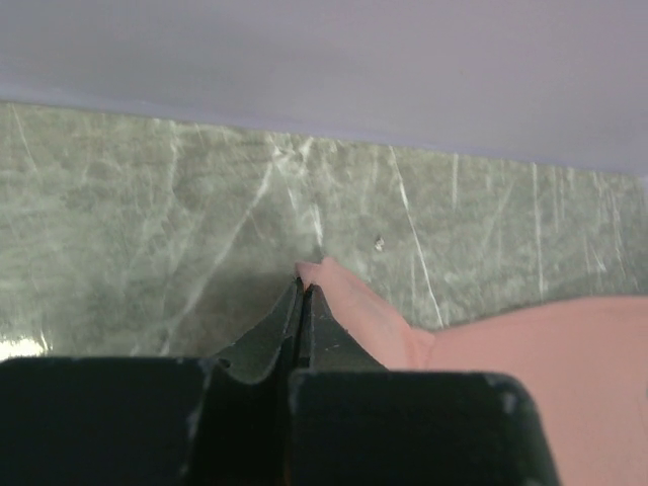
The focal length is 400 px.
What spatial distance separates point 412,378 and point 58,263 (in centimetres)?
23.6

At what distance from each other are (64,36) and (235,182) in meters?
0.123

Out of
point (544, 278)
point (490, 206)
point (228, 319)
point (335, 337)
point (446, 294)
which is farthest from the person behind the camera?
point (544, 278)

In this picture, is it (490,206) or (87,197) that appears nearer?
(87,197)

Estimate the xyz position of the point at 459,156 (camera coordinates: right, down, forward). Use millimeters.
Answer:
(144, -94, 416)

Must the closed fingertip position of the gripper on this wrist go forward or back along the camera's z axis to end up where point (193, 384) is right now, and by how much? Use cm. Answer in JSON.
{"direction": "back", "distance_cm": 11.5}

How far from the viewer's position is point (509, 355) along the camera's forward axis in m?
0.390

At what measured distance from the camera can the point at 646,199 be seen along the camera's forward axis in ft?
2.192

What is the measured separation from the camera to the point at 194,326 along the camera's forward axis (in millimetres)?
246

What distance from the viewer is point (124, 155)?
0.242 m

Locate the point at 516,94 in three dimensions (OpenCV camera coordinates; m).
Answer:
(0.155, -0.120, 0.313)

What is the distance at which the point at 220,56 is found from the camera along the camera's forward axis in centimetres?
21.8

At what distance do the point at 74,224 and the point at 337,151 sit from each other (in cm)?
19.9

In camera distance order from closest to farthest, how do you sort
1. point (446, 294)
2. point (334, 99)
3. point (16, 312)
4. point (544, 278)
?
point (16, 312) → point (334, 99) → point (446, 294) → point (544, 278)

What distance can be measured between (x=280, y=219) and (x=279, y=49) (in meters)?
0.116

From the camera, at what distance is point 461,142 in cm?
40.1

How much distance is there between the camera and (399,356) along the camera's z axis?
1.036 ft

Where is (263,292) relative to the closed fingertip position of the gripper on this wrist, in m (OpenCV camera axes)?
(-0.035, 0.014, 0.125)

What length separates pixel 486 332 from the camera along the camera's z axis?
1.251ft

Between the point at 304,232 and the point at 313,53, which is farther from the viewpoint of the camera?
the point at 304,232

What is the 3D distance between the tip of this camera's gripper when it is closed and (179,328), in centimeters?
12.7

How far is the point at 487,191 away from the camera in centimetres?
43.1

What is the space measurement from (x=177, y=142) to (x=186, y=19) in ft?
0.293

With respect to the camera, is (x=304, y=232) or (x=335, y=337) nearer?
(x=335, y=337)

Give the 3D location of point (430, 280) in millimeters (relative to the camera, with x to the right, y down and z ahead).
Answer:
(99, 32, 361)

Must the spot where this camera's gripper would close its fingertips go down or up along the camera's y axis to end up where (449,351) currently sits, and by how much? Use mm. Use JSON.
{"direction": "down", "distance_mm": 76}
